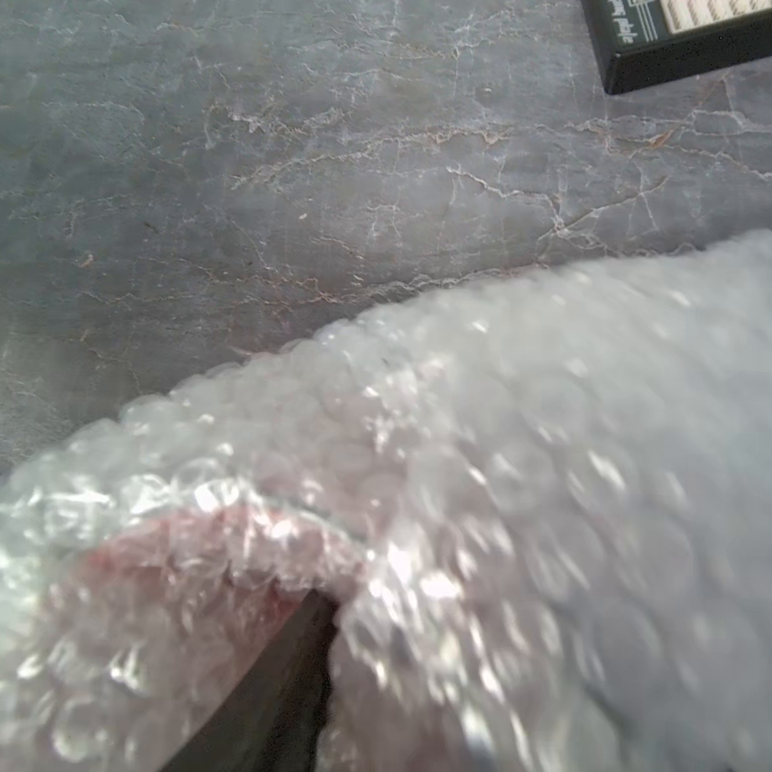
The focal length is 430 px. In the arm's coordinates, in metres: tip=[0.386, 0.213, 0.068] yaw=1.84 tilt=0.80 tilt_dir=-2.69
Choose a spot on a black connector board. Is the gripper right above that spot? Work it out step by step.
Black connector board: at (658, 41)
Where the gripper would land: (481, 587)
Error right in the picture ≈ 0.076 m
Error up in the picture ≈ 0.190 m
Picture right, in the arm's axes = (cos(yaw), sin(yaw)) = (cos(1.84), sin(1.84)) = (-0.266, 0.964)
Picture up, in the arm's axes = (-sin(yaw), cos(yaw)) = (-0.964, -0.266)
Move = error right * picture right + error up * picture up = 0.076 * (-0.266, 0.964) + 0.190 * (-0.964, -0.266) = (-0.203, 0.023) m
New position = tip + move = (0.386, 0.213) + (-0.203, 0.023) = (0.183, 0.236) m
Length of the move = sqrt((-0.203)^2 + 0.023^2) = 0.204 m
Lined up (within 0.02 m)? 0.204 >= 0.02, so no
